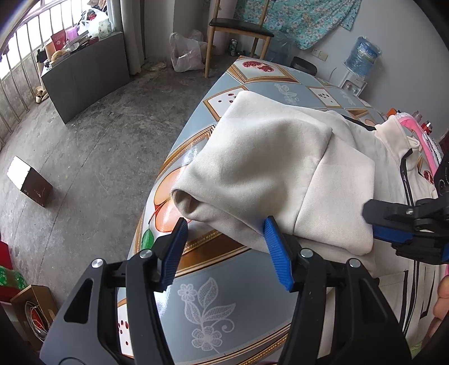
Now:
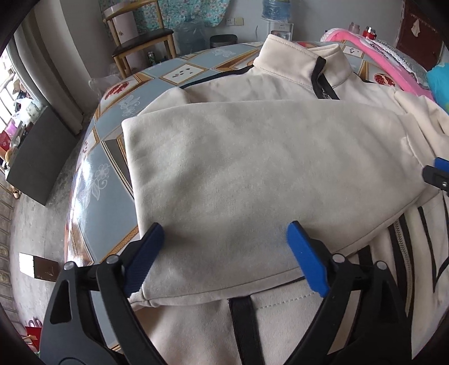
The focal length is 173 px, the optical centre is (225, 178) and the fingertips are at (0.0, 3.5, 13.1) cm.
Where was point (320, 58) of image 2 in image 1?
[411, 149]
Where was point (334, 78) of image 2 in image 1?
[409, 165]
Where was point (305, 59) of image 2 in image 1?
[404, 145]
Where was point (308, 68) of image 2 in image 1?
[403, 152]
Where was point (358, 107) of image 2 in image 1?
[415, 191]
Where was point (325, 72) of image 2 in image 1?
[407, 158]
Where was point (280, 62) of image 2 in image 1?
[392, 139]
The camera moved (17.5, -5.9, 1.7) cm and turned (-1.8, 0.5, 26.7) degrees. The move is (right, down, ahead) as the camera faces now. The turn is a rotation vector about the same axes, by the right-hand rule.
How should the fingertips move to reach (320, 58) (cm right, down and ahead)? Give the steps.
In image 1: (411, 149)
Lens distortion: too large to triangulate
Depth ≈ 17.0 cm
Right of the camera ≈ 13.2 cm
Down from the camera ≈ -16.8 cm
Offset = (right, down, depth) - fingertips = (13.2, -16.8, 17.0) - (0.0, 3.5, 13.1) = (13.2, -20.3, 3.9) cm
Between the fingers? no
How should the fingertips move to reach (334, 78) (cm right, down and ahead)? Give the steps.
In image 1: (409, 165)
Lens distortion: too large to triangulate
Depth ≈ 19.0 cm
Right of the camera ≈ 16.5 cm
Down from the camera ≈ -15.2 cm
Offset = (right, down, depth) - fingertips = (16.5, -15.2, 19.0) - (0.0, 3.5, 13.1) = (16.5, -18.7, 5.9) cm
Between the fingers? no
